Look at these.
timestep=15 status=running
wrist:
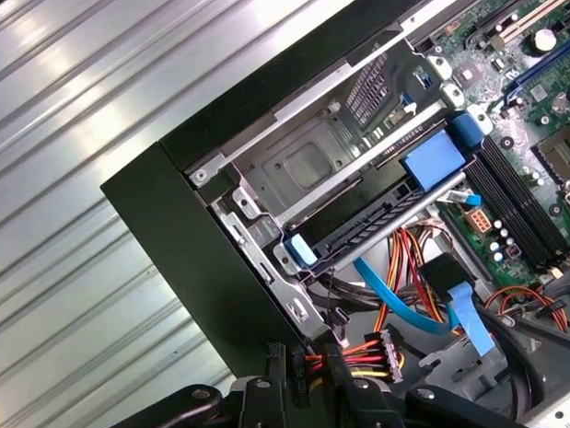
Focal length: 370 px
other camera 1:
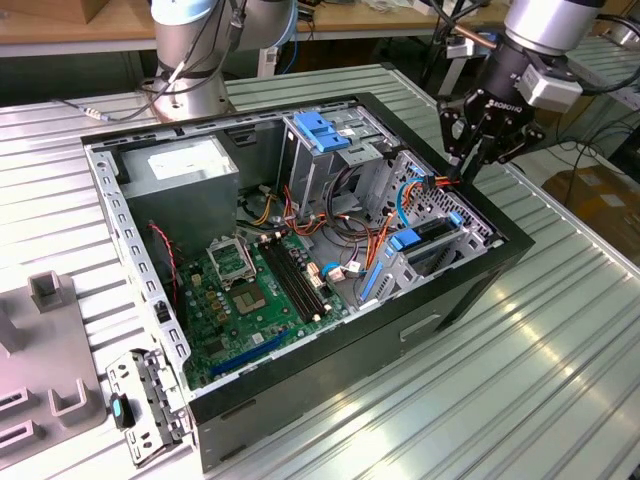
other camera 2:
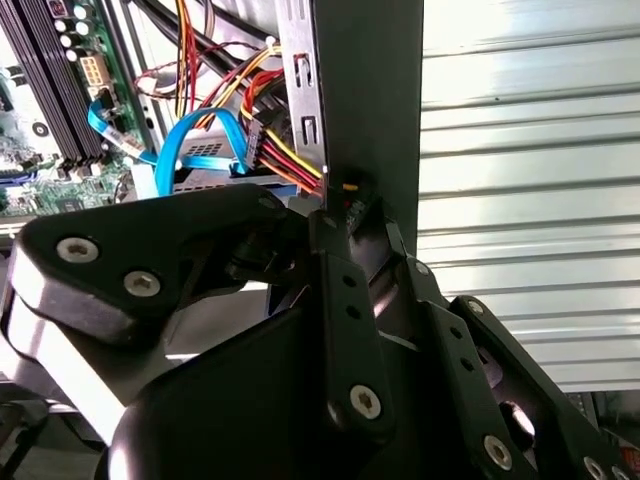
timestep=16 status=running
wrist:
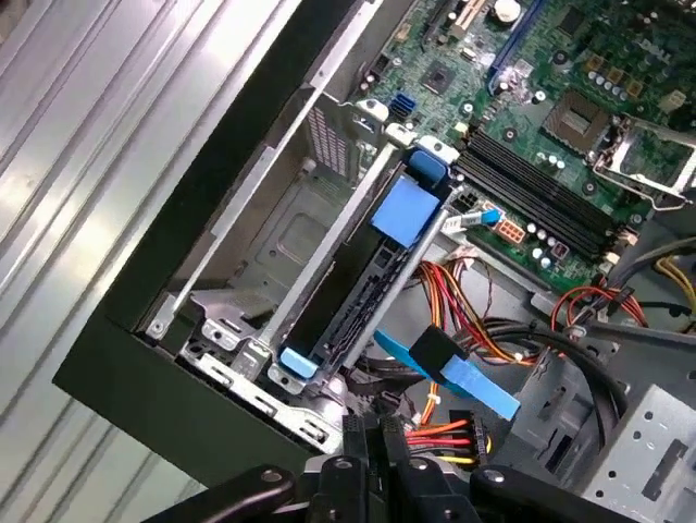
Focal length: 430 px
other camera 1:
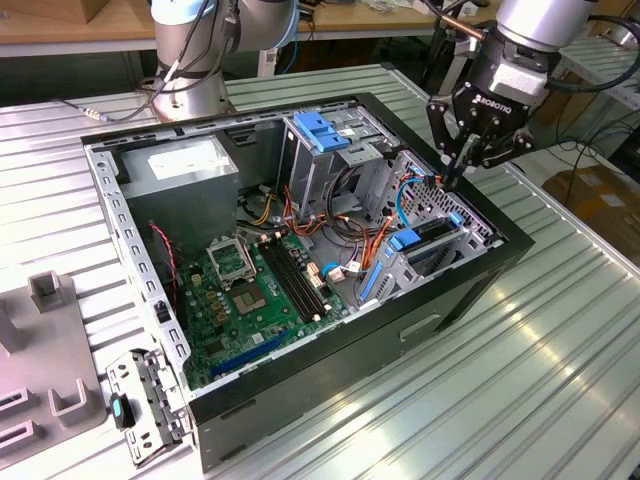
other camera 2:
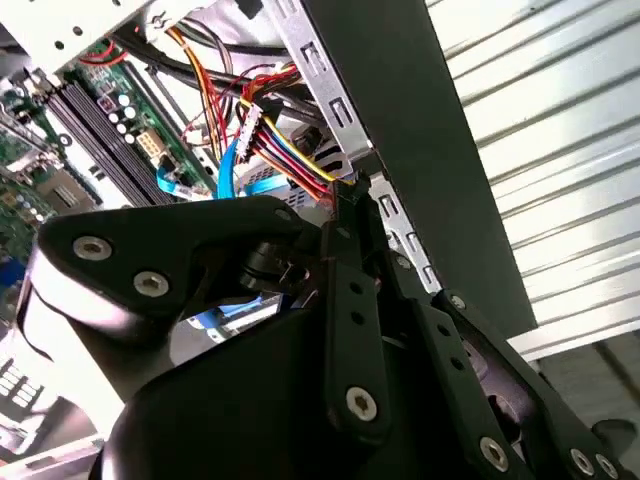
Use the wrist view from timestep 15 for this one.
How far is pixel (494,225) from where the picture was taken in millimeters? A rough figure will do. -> 315
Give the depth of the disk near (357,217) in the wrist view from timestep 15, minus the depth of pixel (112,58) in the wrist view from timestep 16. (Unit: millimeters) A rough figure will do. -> -164
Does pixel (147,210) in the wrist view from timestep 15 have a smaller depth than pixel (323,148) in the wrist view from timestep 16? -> yes
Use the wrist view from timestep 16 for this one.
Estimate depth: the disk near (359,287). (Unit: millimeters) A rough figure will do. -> 195
